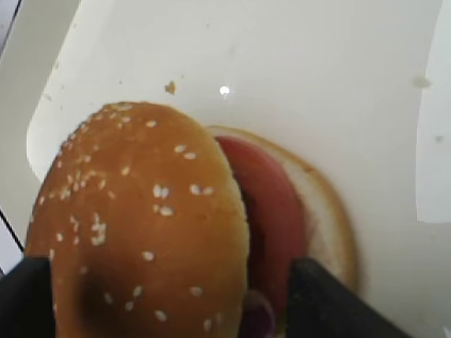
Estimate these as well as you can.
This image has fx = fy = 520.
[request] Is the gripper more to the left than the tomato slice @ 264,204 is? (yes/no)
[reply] yes
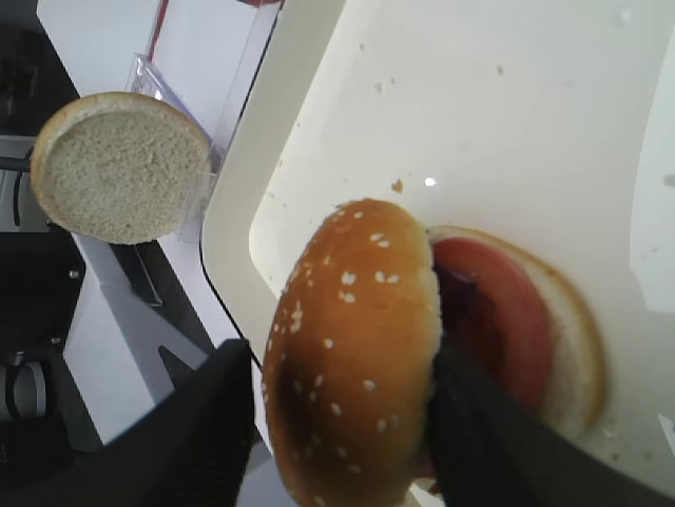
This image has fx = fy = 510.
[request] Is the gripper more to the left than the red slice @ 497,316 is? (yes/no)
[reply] yes
